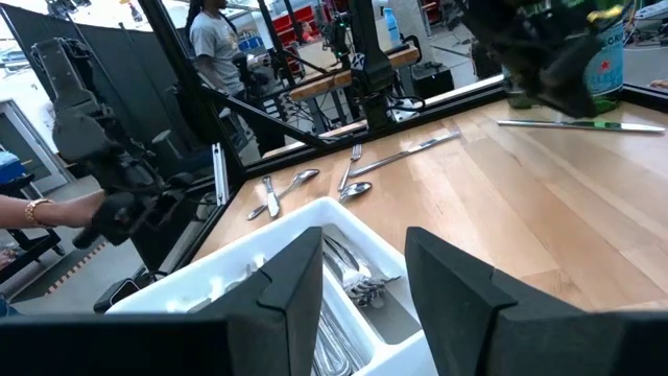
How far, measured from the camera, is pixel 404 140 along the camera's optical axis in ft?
2.271

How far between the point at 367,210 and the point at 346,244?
0.102 metres

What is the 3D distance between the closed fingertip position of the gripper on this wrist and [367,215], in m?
0.375

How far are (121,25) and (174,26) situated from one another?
2.349 m

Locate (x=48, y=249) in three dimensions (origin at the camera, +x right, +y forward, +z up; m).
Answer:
(-2.945, 3.464, -0.634)

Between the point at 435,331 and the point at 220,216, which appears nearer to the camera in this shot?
the point at 435,331

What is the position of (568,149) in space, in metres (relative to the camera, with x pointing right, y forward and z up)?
(0.313, 0.448, 0.050)

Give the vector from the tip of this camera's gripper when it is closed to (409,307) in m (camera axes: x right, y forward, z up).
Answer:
(0.057, 0.193, -0.089)

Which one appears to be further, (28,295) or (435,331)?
(28,295)

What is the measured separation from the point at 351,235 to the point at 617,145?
0.352 m

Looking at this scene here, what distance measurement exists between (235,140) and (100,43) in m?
2.058

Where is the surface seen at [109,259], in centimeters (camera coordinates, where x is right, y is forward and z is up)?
(-195.9, 293.1, -62.6)

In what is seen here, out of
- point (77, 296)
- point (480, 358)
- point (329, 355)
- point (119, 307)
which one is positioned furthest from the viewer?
point (77, 296)

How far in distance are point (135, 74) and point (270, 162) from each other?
2247mm

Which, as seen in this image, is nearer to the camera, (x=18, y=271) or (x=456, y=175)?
(x=456, y=175)

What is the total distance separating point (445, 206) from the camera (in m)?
0.436

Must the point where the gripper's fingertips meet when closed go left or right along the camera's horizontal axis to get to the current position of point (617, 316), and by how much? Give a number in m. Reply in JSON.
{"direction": "right", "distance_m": 0.020}

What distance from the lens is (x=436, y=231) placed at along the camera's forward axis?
0.397 meters

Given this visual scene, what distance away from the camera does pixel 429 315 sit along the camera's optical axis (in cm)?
8.7

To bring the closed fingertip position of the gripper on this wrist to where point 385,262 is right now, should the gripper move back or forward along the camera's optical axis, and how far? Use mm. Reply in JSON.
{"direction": "forward", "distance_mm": 219}

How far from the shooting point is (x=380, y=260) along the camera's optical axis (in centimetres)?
34.0

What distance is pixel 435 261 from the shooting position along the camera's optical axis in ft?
0.267

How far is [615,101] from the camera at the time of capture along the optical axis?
495mm

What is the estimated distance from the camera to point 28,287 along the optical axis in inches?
119.56

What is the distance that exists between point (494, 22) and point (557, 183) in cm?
20.9

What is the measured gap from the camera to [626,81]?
515 mm

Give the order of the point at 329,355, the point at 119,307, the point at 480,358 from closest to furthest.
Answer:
the point at 480,358 → the point at 329,355 → the point at 119,307
